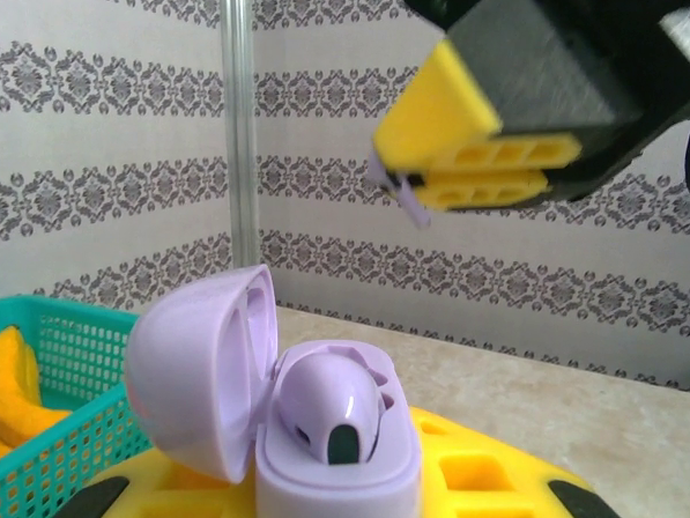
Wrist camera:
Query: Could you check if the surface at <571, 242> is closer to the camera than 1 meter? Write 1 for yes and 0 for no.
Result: 1
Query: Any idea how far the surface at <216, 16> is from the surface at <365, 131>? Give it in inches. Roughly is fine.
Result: 12 inches
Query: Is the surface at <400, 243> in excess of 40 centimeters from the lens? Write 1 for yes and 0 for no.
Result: 1
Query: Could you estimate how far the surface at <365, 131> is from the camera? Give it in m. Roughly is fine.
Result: 0.71 meters
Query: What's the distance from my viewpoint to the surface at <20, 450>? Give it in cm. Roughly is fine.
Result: 26 centimeters
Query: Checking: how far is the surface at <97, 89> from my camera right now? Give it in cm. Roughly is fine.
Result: 56 centimeters
